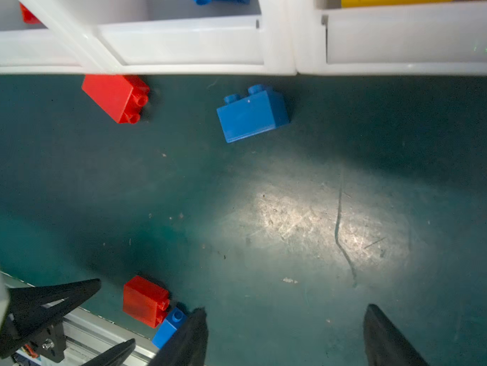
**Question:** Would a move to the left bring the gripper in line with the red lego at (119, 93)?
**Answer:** Yes

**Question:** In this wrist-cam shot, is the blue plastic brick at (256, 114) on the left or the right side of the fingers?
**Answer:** My answer: left.

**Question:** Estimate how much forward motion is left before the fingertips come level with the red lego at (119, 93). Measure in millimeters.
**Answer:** 123 mm more.

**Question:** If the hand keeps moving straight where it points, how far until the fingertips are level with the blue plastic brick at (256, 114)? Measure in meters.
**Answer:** About 0.074 m, forward only.

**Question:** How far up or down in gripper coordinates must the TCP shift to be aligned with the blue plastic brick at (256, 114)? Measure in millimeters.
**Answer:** Move the gripper 63 mm up.

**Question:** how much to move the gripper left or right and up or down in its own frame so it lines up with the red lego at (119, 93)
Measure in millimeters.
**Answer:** Move 113 mm left and 68 mm up.

